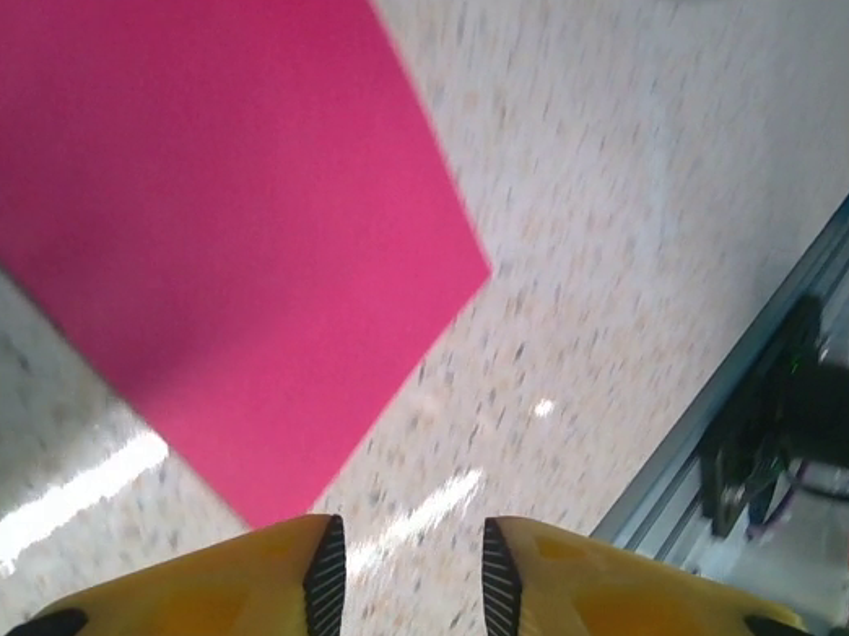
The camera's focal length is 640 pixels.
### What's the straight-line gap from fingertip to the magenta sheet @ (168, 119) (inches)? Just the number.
3.4

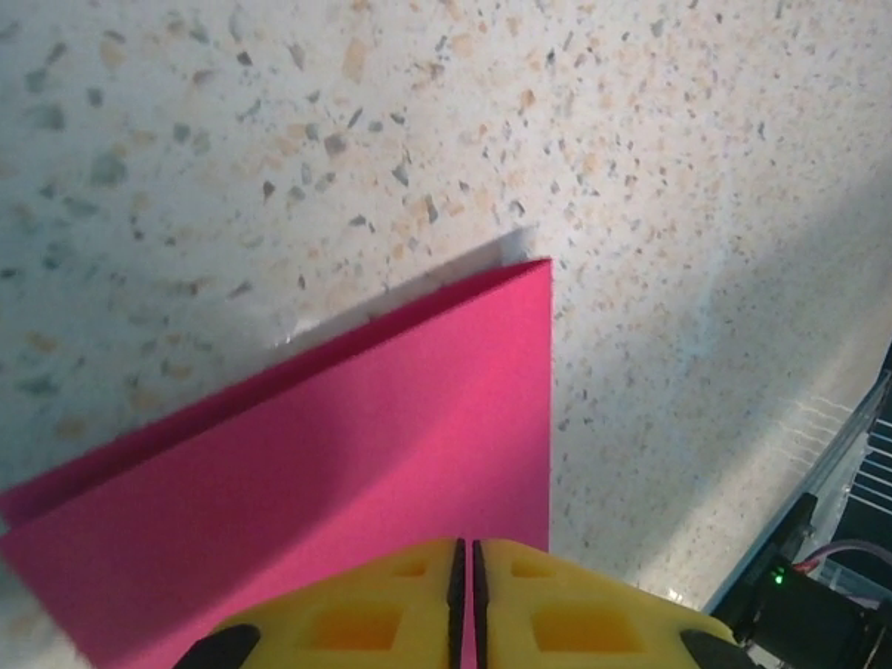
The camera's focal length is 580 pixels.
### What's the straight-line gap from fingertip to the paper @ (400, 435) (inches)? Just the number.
1.0

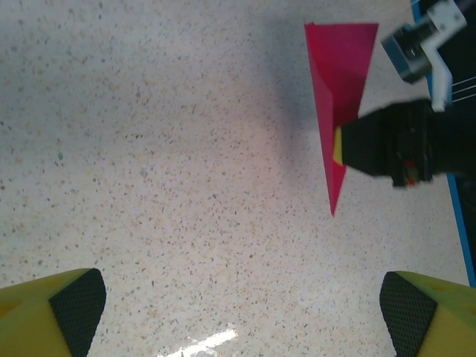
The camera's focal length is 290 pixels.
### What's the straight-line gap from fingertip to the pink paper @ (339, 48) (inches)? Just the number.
10.0

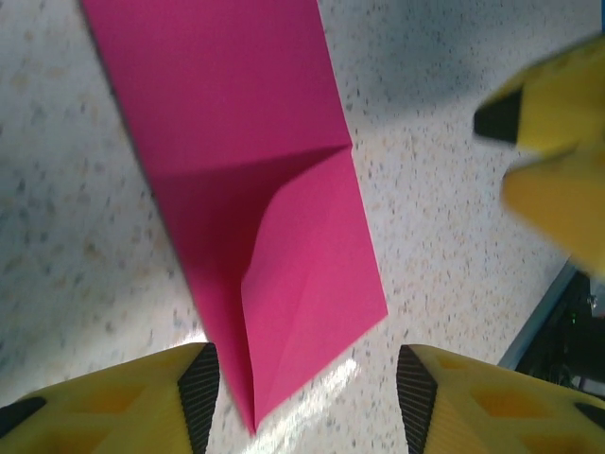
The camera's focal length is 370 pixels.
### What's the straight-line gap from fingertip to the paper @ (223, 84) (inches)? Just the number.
3.9

